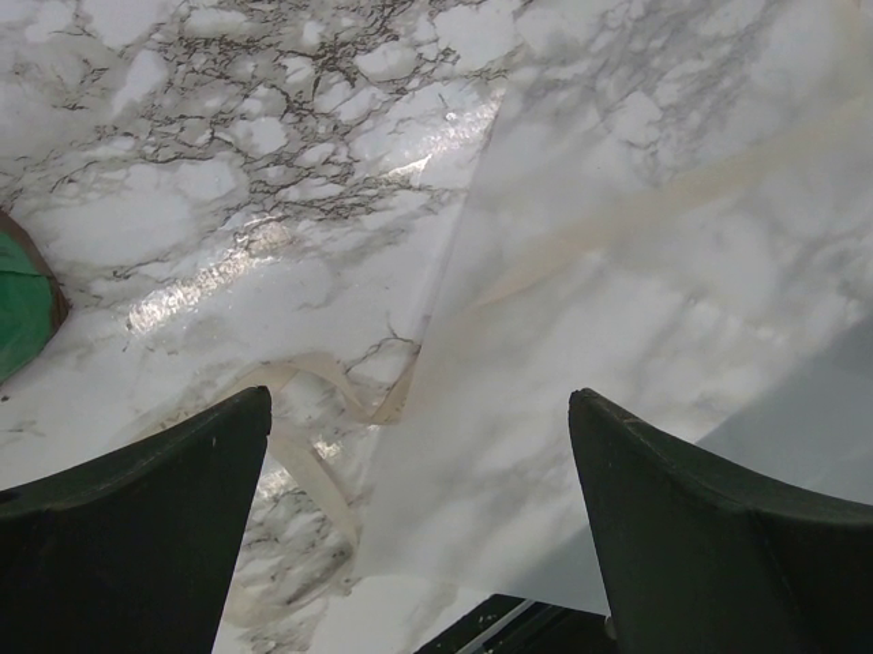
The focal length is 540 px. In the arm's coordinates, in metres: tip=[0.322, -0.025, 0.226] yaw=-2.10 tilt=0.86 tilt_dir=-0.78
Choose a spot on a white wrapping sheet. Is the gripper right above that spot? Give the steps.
White wrapping sheet: at (689, 293)
Going straight down, the gripper lands at: (342, 347)
Offset right in the picture ≈ 0.273 m
Offset up in the picture ≈ 0.034 m
Picture right, in the arm's axes = (cos(yaw), sin(yaw)) = (cos(-2.10), sin(-2.10)) = (-0.505, -0.863)
Picture up, in the arm's axes = (-sin(yaw), cos(yaw)) = (0.863, -0.505)
Move = offset right × picture right + offset up × picture up = 0.273 × (-0.505, -0.863) + 0.034 × (0.863, -0.505) = (-0.109, -0.253) m
Goal = tip + move = (0.322, -0.025) + (-0.109, -0.253) = (0.213, -0.278) m
Length of the move = √((-0.109)² + (-0.253)²) = 0.275 m
Lined up (within 0.02 m)? 0.275 ≥ 0.02, so no
